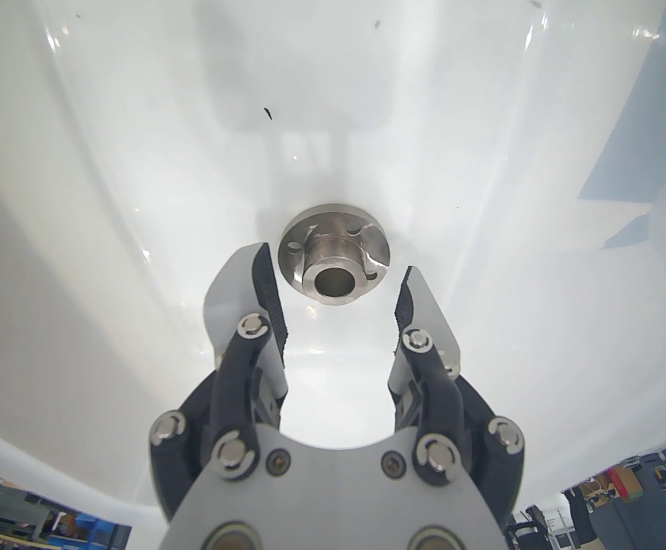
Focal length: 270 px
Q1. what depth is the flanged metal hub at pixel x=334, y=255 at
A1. 0.123 meters

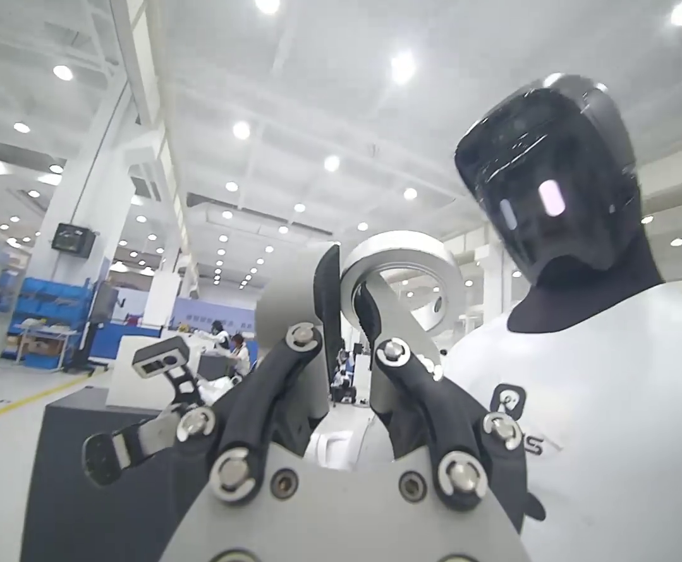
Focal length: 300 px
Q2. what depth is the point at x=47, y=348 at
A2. 5.202 meters

